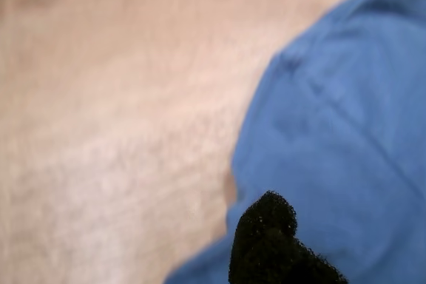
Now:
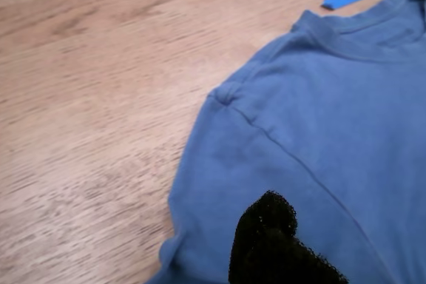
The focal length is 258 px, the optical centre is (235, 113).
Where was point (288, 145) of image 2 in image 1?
[359, 119]
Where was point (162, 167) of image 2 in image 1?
[223, 130]
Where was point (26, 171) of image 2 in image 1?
[92, 122]
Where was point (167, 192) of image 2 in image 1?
[228, 156]
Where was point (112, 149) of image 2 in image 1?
[172, 107]
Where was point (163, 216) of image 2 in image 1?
[223, 179]
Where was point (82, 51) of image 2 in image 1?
[140, 2]
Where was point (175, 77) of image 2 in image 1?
[236, 36]
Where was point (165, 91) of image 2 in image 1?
[225, 50]
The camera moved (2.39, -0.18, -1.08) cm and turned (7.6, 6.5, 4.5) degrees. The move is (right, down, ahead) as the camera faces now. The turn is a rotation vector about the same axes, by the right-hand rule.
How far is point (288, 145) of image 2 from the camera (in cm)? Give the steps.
In image 1: (359, 119)
Lens distortion: small
With the camera's turn undone = (359, 119) rotated by (-7.6, -6.5, -4.5) degrees = (327, 144)
Parallax in x = 327 − 288 = 39 px
Pixels from centre = 327 − 235 = 92 px
Depth = (focal length × move right − pixels from centre × move ahead) ÷ parallax = (258 × 2.39 − 92 × (-1.08)) ÷ 39 = (616.62 − (-99.36)) ÷ 39 = 715.98 ÷ 39 = 18.4 cm
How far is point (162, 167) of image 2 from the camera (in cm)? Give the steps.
In image 1: (223, 130)
Lens distortion: small
With the camera's turn undone = (223, 130) rotated by (-7.6, -6.5, -4.5) degrees = (196, 167)
Parallax in x = 196 − 162 = 34 px
Pixels from centre = 196 − 235 = -39 px
Depth = (focal length × move right − pixels from centre × move ahead) ÷ parallax = (258 × 2.39 − (-39) × (-1.08)) ÷ 34 = (616.62 − 42.12) ÷ 34 = 574.5 ÷ 34 = 16.9 cm
